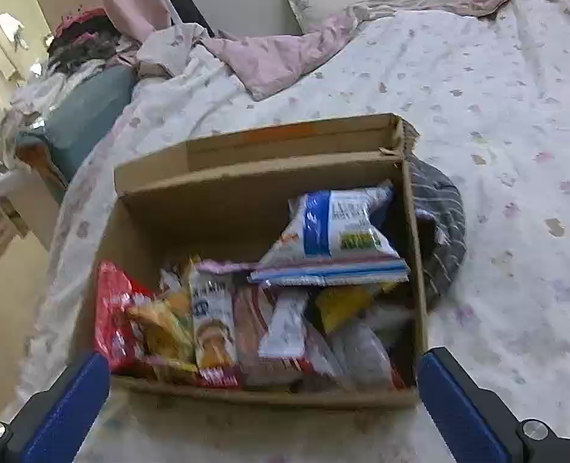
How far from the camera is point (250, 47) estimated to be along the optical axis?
90.1cm

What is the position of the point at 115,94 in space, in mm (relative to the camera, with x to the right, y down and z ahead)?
(-382, -316, 756)

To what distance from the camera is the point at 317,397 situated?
21.2cm

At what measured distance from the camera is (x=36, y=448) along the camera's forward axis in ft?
0.192

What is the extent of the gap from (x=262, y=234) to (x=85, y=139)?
1.457ft

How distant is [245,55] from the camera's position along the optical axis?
0.879 m

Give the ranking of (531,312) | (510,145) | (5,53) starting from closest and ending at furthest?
(531,312)
(510,145)
(5,53)

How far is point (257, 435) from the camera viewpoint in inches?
10.65

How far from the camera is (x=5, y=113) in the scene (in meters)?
0.770

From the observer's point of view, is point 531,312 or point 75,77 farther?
point 75,77

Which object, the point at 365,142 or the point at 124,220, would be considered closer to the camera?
the point at 124,220

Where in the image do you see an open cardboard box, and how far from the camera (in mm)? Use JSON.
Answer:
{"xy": [245, 193], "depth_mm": 336}

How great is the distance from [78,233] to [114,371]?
303 millimetres

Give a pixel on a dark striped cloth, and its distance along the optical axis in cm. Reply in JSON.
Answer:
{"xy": [443, 218], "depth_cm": 34.1}

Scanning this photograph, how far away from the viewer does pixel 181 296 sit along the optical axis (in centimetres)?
30.9

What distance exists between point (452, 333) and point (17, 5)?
364.2cm

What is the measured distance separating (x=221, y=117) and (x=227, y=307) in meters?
0.540

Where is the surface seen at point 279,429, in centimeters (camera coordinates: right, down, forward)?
(-0.3, 15.7, 27.1)

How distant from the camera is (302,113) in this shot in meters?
0.686
